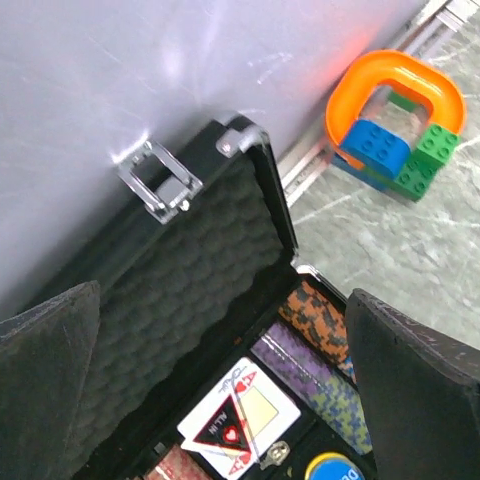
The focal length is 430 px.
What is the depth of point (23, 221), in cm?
18.4
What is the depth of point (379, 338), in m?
0.111
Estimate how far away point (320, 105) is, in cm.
44.6
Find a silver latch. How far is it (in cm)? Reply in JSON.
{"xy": [168, 200], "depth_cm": 20.5}
